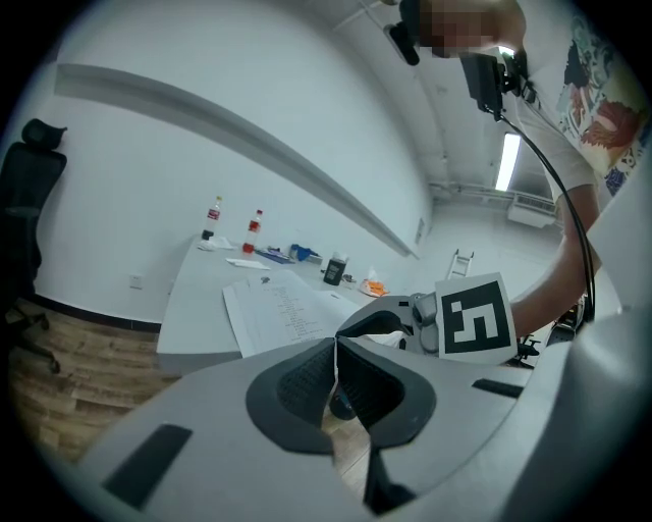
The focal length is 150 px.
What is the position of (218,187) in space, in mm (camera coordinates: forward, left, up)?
(804, 730, 480)

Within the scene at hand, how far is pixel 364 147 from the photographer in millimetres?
1364

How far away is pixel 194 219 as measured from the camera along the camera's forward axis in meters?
0.76

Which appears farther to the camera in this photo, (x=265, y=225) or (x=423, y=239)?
(x=423, y=239)

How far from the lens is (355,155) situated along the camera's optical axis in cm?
131.5

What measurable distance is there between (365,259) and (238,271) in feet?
6.12

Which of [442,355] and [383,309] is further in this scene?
[383,309]

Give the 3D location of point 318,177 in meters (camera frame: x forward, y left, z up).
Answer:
(1.260, 0.122, 0.740)

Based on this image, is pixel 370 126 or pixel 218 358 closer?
pixel 218 358

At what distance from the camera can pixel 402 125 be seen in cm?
174.0

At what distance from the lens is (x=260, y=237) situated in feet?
3.58

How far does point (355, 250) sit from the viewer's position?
6.314 ft

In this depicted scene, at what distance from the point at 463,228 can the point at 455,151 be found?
6.023 ft

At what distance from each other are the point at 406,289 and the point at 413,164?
2832mm

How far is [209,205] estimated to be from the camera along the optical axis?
79.9 cm

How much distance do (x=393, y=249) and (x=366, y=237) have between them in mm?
957

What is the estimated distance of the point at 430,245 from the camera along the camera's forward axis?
347.4 cm

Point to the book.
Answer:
(281, 312)
